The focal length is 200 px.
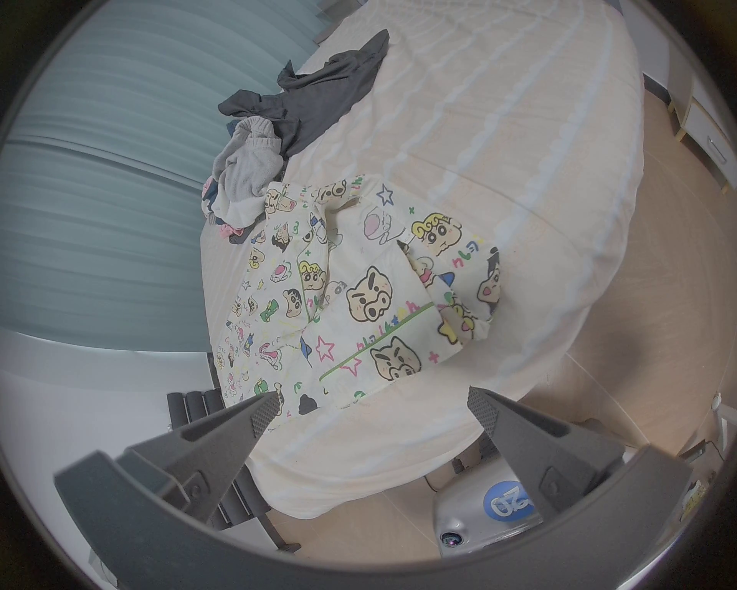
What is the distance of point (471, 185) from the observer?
16.1cm

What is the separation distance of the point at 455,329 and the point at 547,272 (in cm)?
8.9

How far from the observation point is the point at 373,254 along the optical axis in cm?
20.4

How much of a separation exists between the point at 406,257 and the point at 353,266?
87 mm

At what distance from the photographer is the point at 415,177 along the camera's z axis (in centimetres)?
19.6

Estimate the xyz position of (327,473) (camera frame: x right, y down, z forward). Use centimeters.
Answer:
(-5.4, 23.6, 20.7)

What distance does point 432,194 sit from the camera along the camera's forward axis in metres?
0.182

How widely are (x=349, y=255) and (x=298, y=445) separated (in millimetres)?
276

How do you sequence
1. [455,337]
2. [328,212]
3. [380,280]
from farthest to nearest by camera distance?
1. [328,212]
2. [380,280]
3. [455,337]

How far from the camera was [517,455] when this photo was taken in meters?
0.049

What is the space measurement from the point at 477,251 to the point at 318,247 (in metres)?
0.179

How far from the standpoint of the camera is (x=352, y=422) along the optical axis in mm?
195

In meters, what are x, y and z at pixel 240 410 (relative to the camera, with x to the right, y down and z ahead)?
(-0.048, 0.044, 0.060)

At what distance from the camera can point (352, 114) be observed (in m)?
0.290

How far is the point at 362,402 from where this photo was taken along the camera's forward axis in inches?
7.59

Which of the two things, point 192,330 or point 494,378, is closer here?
point 494,378

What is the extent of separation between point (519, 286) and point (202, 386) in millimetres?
2373

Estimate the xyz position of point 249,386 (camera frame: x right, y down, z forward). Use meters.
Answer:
(-0.223, 0.172, 0.322)

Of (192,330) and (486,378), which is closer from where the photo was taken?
(486,378)

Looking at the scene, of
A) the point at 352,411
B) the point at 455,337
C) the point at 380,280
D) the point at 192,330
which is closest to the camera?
the point at 455,337

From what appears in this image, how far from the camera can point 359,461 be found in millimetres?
187

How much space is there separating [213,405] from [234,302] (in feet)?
5.781

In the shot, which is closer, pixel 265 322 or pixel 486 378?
pixel 486 378
